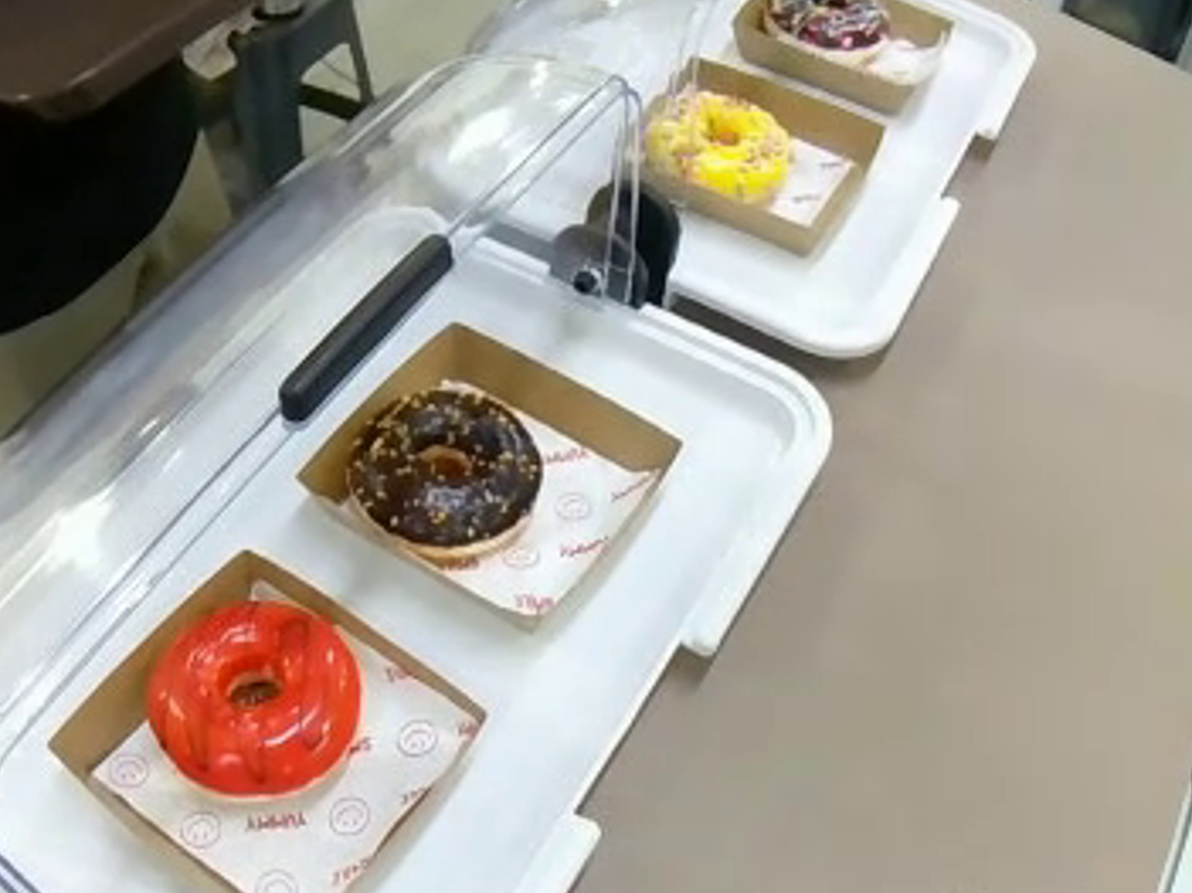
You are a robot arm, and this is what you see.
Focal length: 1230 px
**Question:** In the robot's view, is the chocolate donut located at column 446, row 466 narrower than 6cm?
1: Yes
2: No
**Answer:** 2

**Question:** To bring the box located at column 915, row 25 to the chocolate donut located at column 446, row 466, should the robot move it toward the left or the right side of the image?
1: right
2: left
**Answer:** 2

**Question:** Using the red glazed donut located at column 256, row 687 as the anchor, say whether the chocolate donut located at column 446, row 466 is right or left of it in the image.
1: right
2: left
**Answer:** 1

